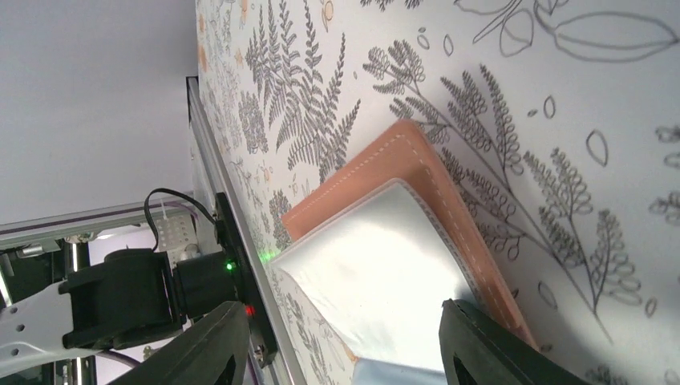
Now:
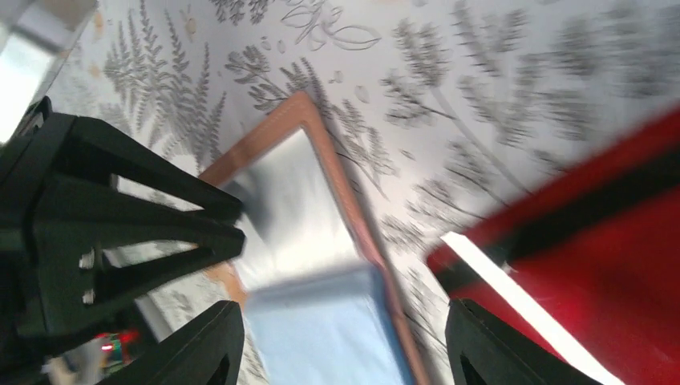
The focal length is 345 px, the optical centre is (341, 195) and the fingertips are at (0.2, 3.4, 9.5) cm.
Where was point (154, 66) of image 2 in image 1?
[287, 58]
